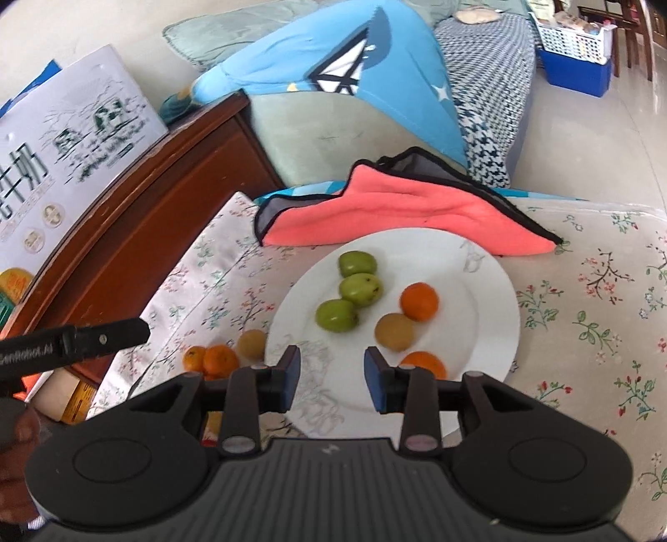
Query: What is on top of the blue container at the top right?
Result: It is a white plastic basket with holes in it.
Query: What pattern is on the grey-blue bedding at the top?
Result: A black and white check-like pattern
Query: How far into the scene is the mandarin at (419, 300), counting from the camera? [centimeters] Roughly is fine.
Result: I'd estimate 22 centimeters.
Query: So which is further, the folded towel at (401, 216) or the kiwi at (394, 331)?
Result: The folded towel is more distant.
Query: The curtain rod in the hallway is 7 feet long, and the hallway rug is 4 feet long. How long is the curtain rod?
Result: 7 feet
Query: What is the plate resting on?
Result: It rests on a light cloth printed with small flowers.
